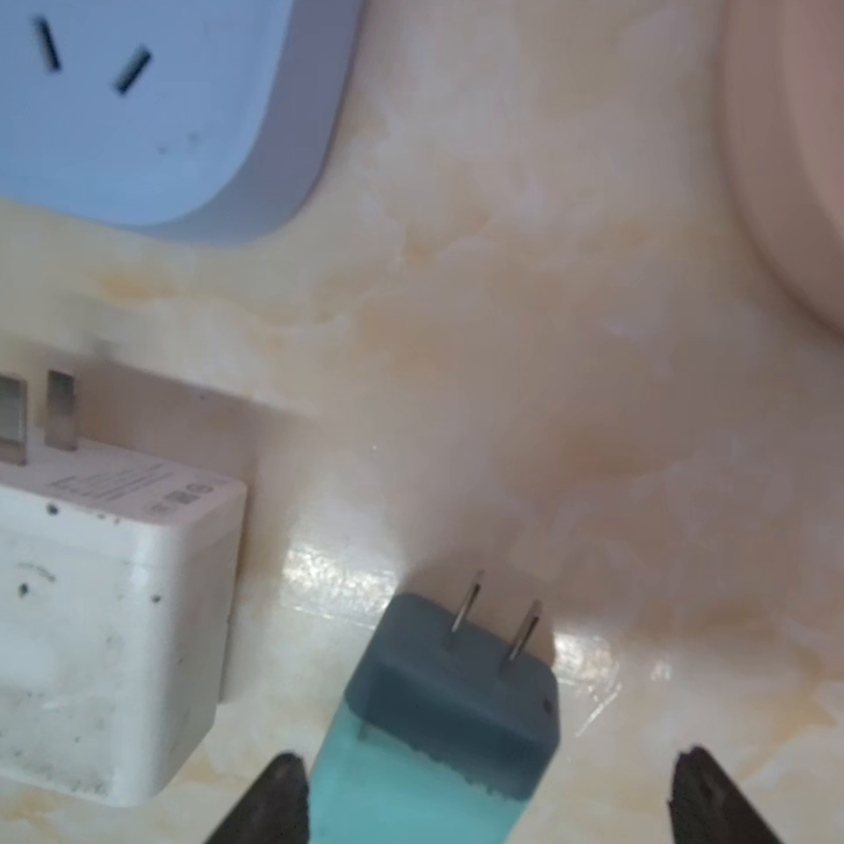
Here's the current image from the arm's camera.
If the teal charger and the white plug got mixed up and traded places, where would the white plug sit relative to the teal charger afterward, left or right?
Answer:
right
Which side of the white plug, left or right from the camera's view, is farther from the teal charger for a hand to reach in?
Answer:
left
